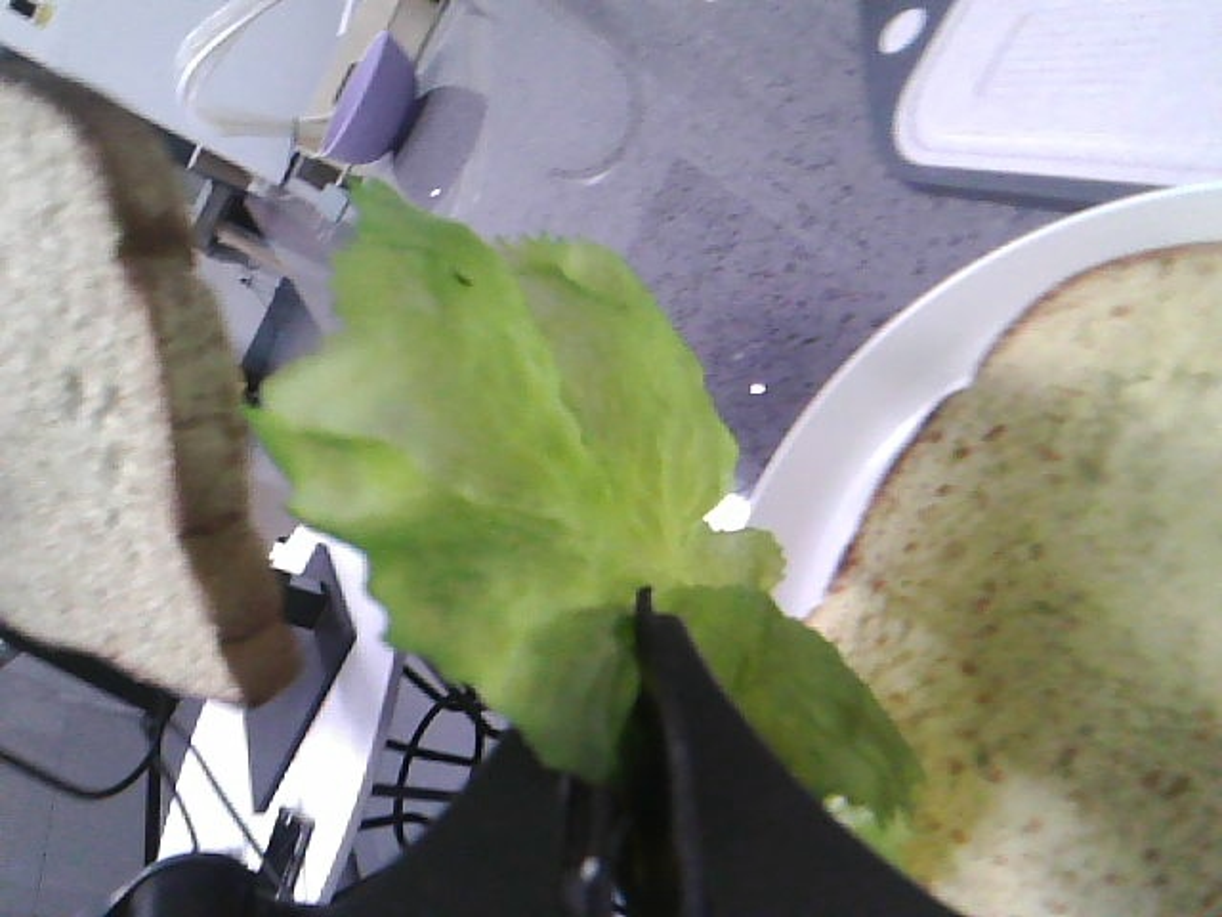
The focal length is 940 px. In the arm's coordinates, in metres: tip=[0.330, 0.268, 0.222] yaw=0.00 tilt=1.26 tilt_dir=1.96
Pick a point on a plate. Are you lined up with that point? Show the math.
Plate: at (812, 495)
Going straight down, the gripper lands at: (1006, 831)
Gap right in the image ≈ -0.035 m
Gap up in the image ≈ 0.097 m
Image right, in the arm's axes = (cos(yaw), sin(yaw)) = (cos(0.00), sin(0.00)) = (1.000, 0.000)
Image up, in the arm's axes = (-sin(yaw), cos(yaw)) = (0.000, 1.000)
Move = gap right × image right + gap up × image up = -0.035 × (1.000, 0.000) + 0.097 × (0.000, 1.000) = (-0.035, 0.097) m
New position = tip + move = (0.330, 0.268) + (-0.035, 0.097) = (0.295, 0.365) m
Length of the move = √((-0.035)² + 0.097²) = 0.103 m
Lined up (within 0.02 m)? 0.103 ≥ 0.02, so no
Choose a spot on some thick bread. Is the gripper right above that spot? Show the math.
Thick bread: at (134, 562)
Going straight down, the gripper lands at: (1006, 831)
Gap right in the image ≈ -0.114 m
Gap up in the image ≈ 0.062 m
Image right, in the arm's axes = (cos(yaw), sin(yaw)) = (cos(0.00), sin(0.00)) = (1.000, 0.000)
Image up, in the arm's axes = (-sin(yaw), cos(yaw)) = (0.000, 1.000)
Move = gap right × image right + gap up × image up = -0.114 × (1.000, 0.000) + 0.062 × (0.000, 1.000) = (-0.114, 0.062) m
New position = tip + move = (0.330, 0.268) + (-0.114, 0.062) = (0.216, 0.330) m
Length of the move = √((-0.114)² + 0.062²) = 0.130 m
Lined up (within 0.02 m)? 0.130 ≥ 0.02, so no
